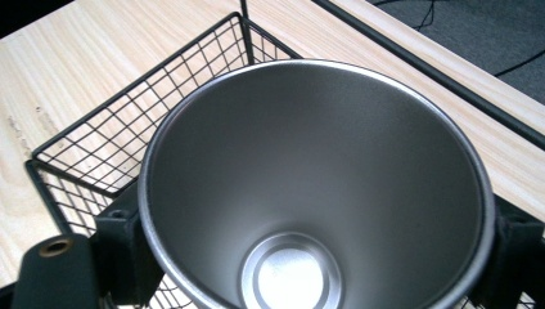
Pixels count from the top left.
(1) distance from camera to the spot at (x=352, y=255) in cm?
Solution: Roughly 11.2 cm
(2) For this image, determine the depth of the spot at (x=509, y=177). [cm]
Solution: Roughly 19.9 cm
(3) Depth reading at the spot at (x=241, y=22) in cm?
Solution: Roughly 17.9 cm
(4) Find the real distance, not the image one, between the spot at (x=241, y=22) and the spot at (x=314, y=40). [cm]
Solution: Roughly 10.8 cm
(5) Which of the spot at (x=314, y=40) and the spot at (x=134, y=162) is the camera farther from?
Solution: The spot at (x=314, y=40)
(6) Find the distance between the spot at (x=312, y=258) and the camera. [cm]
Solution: Roughly 12.8 cm
